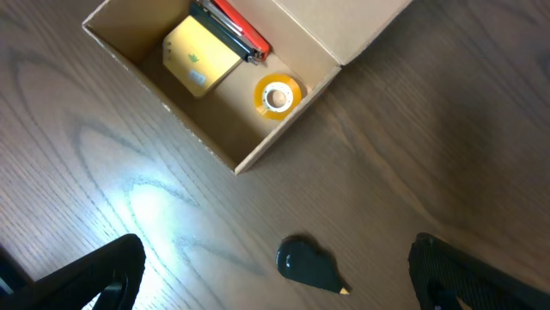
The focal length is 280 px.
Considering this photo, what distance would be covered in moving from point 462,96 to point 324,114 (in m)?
0.178

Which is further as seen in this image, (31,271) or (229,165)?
(31,271)

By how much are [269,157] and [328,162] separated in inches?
2.86

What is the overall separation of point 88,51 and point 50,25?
0.058m

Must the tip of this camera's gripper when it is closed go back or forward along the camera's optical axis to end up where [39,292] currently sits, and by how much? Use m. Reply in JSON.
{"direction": "back", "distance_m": 0.034}

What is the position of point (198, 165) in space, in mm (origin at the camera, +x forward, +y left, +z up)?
(338, 89, -15)

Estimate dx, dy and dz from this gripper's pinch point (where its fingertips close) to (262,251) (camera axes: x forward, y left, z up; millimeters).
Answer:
(240, 12, -83)

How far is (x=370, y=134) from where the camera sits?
0.344m

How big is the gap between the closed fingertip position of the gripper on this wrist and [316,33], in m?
0.209

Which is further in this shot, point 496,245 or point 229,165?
point 496,245

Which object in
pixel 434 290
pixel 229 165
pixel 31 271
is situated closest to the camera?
pixel 434 290

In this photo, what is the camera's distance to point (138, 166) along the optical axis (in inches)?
13.24

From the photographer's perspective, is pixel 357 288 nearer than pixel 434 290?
No

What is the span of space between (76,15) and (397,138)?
16.73 inches

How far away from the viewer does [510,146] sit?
13.67 inches

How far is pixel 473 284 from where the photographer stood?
0.063 metres

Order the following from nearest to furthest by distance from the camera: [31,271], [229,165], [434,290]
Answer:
1. [434,290]
2. [229,165]
3. [31,271]

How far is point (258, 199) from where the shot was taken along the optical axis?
0.337 metres

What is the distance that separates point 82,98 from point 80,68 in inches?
1.48

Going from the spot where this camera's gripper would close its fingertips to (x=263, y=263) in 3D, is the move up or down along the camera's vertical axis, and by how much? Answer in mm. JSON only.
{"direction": "down", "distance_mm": 97}

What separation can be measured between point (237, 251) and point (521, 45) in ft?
1.447

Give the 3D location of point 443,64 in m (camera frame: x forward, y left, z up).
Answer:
(0.350, -0.217, 0.113)

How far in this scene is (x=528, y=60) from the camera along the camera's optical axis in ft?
1.157

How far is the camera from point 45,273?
0.329 metres

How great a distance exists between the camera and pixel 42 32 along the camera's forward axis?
0.340 metres

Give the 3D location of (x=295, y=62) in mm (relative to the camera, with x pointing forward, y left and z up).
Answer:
(317, -26, 103)

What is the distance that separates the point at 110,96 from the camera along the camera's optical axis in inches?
13.35
